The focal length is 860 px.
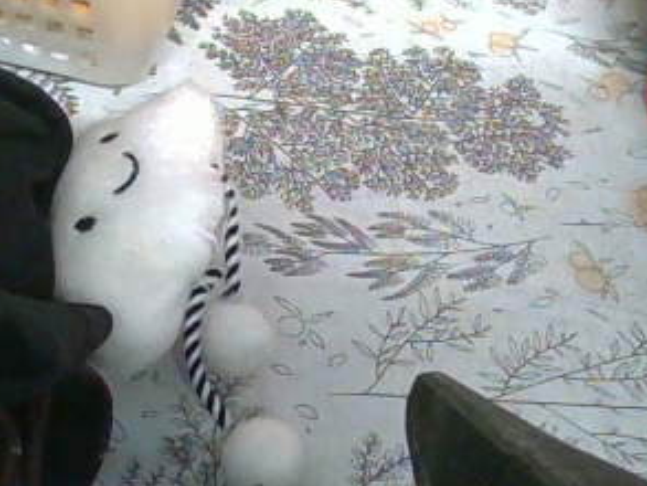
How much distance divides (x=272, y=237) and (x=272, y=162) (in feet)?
0.119

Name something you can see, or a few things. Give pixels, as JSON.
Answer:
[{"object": "small white plush", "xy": [142, 202]}]

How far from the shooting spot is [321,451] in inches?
10.30

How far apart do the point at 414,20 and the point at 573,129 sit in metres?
0.083

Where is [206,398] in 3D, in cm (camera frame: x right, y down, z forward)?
(-3.5, 4.6, 25.0)

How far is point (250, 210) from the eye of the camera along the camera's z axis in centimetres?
31.7

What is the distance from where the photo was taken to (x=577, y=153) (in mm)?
356

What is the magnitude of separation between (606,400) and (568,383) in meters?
0.013

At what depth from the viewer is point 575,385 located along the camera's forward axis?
0.968ft

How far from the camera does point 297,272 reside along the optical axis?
30.4 centimetres

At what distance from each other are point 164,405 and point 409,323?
89 mm

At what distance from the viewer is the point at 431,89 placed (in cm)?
36.6

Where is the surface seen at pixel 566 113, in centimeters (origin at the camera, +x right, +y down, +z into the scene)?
(9.5, -5.1, 36.6)

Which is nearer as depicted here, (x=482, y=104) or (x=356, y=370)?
(x=356, y=370)

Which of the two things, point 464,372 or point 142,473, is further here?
point 464,372

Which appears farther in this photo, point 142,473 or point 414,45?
point 414,45

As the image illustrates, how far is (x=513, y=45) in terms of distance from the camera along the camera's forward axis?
0.386m

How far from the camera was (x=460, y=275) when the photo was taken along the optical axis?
0.314 m
